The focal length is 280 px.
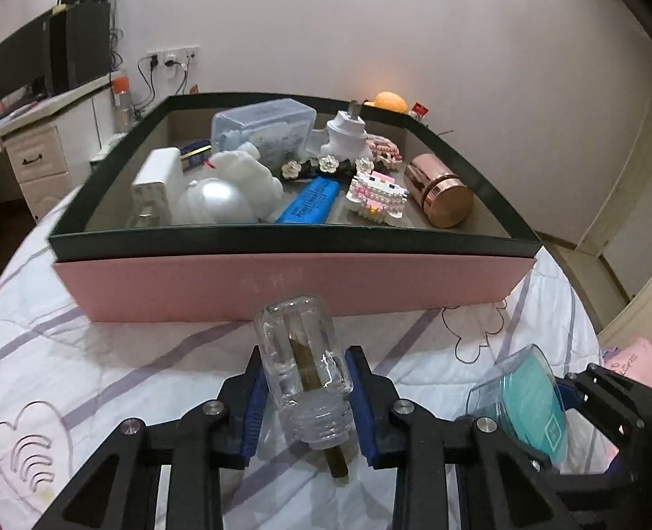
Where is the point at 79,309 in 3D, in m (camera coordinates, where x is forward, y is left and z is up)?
(0.111, 0.137, -0.023)

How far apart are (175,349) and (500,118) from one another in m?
1.79

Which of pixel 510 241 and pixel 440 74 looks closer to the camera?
pixel 510 241

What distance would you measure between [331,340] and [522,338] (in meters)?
0.15

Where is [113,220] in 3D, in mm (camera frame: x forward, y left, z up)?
(138, 131, 30)

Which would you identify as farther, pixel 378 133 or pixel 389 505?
pixel 378 133

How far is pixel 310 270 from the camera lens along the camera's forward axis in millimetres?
115

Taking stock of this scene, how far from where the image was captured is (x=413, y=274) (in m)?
0.13

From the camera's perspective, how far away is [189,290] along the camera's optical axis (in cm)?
11.0

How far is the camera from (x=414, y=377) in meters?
0.13

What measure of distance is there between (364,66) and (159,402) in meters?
1.35

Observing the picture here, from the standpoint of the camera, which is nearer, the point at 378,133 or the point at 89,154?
the point at 378,133

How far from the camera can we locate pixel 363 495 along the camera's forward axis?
86 mm

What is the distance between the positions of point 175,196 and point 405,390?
0.17 m

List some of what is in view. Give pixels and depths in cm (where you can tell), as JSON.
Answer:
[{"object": "clear glass bottle", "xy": [300, 355]}, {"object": "white plush", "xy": [243, 177], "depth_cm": 15.0}, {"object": "monitor", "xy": [29, 63]}, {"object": "blue bar", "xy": [310, 200], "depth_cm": 18.9}, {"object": "clear plastic case", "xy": [266, 123]}, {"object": "copper jar", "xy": [440, 196], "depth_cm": 20.2}]

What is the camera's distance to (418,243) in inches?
4.67

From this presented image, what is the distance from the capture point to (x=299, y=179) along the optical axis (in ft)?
0.72

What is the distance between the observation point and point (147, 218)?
136 millimetres
